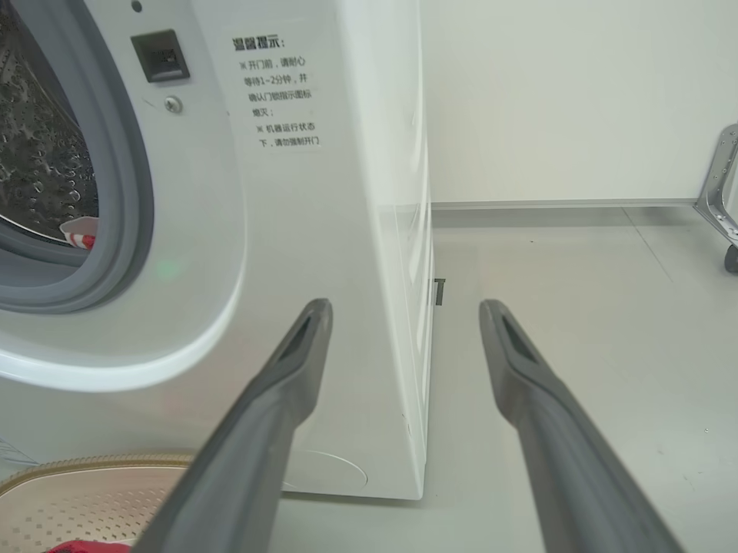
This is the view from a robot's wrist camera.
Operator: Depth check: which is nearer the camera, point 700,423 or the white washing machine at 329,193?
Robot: the white washing machine at 329,193
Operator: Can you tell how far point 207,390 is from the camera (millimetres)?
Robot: 304 mm
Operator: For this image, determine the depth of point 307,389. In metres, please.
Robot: 0.081 m
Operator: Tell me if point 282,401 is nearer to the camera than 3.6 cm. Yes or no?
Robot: no
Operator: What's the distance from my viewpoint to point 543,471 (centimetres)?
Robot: 6.4 cm
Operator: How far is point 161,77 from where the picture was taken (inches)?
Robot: 6.9 in
